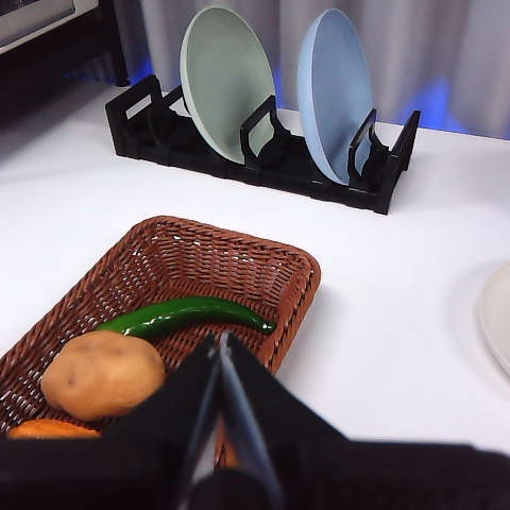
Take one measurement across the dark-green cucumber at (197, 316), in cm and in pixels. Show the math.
Real size ≈ 13.3 cm
Endpoints: (107, 321), (257, 314)
Size in pixels = √((257 - 107)² + (321 - 314)²) = 150 px
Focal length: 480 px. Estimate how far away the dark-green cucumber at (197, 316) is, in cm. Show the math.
Distance = focal length · real size / size in pixels = 480 · 13.3 / 150 = 42.6 cm
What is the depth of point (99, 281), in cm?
44.0
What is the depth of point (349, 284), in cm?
50.6
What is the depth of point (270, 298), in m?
0.46
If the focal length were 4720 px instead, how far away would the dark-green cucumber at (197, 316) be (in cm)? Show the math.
Distance = focal length · real size / size in pixels = 4720 · 13.3 / 150 = 418.5 cm
